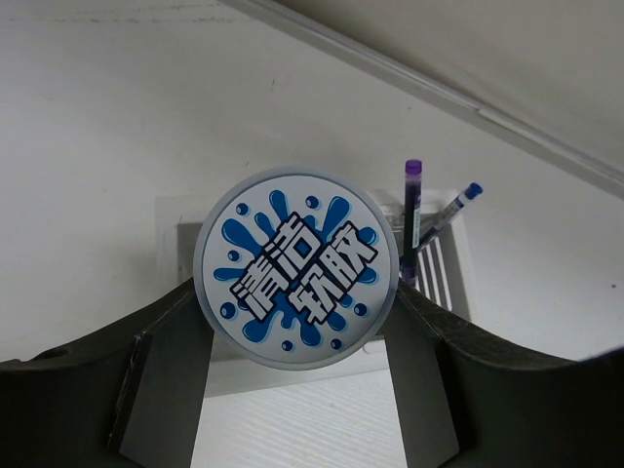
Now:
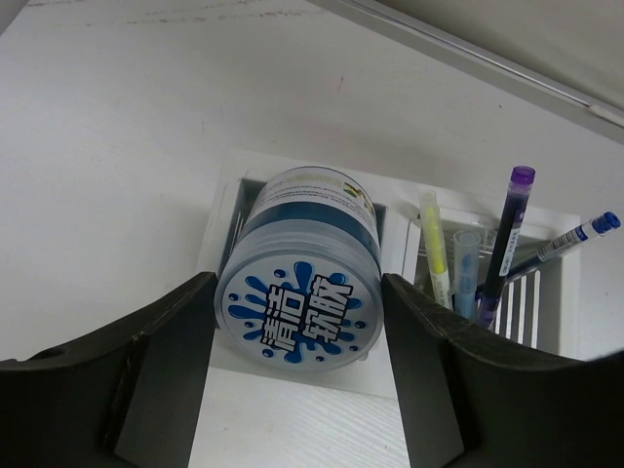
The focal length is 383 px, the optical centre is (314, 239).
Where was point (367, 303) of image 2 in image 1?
moved
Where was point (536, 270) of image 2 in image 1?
[435, 238]
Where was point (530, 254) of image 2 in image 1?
[428, 226]
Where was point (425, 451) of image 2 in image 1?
on the gripper
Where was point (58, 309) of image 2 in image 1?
out of view
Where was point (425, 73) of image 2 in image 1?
[345, 79]
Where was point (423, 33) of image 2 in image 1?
[342, 43]
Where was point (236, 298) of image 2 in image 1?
moved
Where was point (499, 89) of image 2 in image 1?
[408, 94]
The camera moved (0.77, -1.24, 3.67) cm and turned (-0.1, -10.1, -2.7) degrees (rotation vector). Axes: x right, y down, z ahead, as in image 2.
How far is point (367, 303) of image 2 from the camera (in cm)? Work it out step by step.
Match in image 1: it moved, so can't triangulate
Depth by eye ≈ 13.1 cm
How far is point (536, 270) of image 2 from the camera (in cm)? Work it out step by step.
Match in image 1: (435, 238)
Lens distortion: small
With the camera's turn undone = (435, 238) rotated by (0.1, 10.1, 2.7) degrees = (514, 245)
Disparity in y = 245 - 270 = -25 px
Pixels from centre = 245 - 239 = 6 px
Depth = (focal length × move down - pixels from centre × move ahead) / disparity = (383 × (-1.24) - 6 × 3.67) / (-25) = (-474.92 - 22.02) / (-25) = -496.94 / (-25) = 19.9 cm
